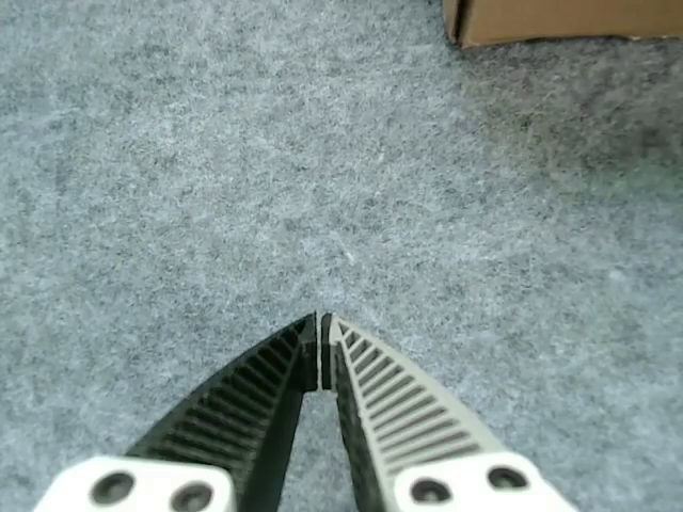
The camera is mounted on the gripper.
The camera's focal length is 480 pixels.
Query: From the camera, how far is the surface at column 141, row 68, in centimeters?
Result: approx. 15.7 cm
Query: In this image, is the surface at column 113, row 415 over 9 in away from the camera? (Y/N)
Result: N
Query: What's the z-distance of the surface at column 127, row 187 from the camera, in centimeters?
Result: approx. 15.2 cm
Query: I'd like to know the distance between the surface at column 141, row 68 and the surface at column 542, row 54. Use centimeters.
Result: approx. 12.5 cm
